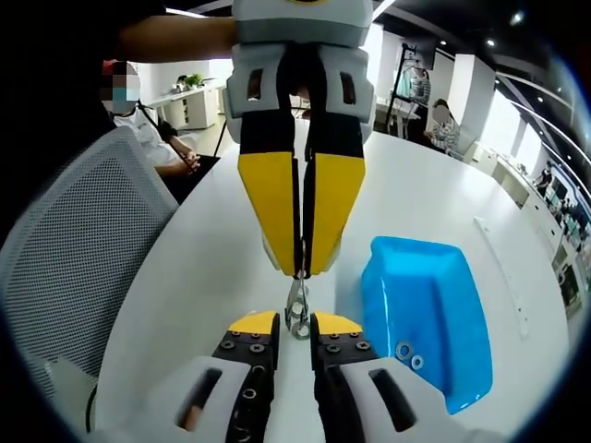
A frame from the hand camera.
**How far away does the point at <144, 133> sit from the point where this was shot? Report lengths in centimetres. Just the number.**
58.2

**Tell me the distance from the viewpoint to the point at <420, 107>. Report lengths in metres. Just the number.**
1.557

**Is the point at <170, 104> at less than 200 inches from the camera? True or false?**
true

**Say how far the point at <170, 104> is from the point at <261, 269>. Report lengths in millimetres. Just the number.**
3555

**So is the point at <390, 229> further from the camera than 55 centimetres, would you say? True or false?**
false

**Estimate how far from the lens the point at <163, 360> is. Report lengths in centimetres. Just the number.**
11.2

